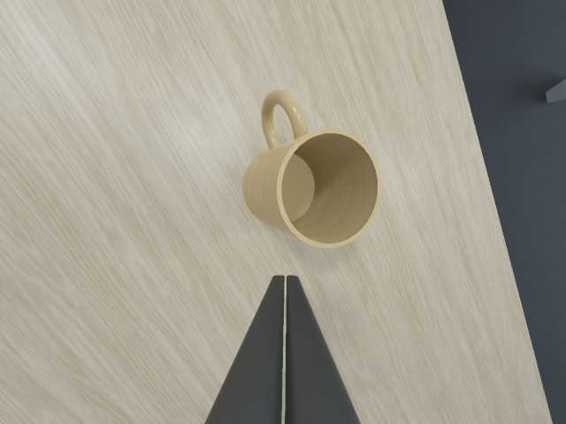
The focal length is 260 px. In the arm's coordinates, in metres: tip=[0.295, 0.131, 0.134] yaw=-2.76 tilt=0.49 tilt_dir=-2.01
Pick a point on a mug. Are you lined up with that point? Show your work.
Mug: pixel (312, 180)
Going straight down, the gripper lands at: (246, 241)
Gap right in the picture: about 0.065 m
Gap up in the picture: about 0.058 m
Picture right, in the arm's axes = (cos(yaw), sin(yaw)) = (cos(-2.76), sin(-2.76)) = (-0.928, -0.372)
Picture up, in the arm's axes = (-sin(yaw), cos(yaw)) = (0.372, -0.928)
Move = gap right * picture right + gap up * picture up = 0.065 * (-0.928, -0.372) + 0.058 * (0.372, -0.928) = (-0.039, -0.078) m
Goal = tip + move = (0.295, 0.131) + (-0.039, -0.078) = (0.256, 0.053) m
Length of the move = sqrt((-0.039)^2 + (-0.078)^2) = 0.087 m
Lined up (within 0.02 m)? 0.087 >= 0.02, so no
